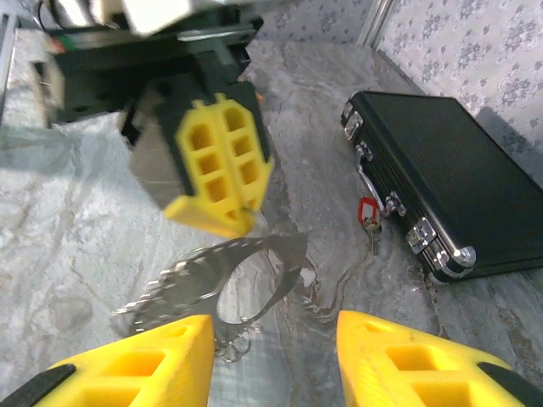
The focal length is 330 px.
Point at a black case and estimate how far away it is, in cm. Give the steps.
Pixel: (441, 170)
Opposite edges: (377, 92), (514, 270)
Apparent size = sqrt((514 - 377)**2 + (270 - 92)**2) = 225 px
True size ~ 30.0 cm
Distance = focal length * true size / apparent size = 330 * 30.0 / 225 = 44.0 cm
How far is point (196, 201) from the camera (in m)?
0.139
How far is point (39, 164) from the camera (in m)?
0.370
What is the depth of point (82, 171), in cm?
37.7
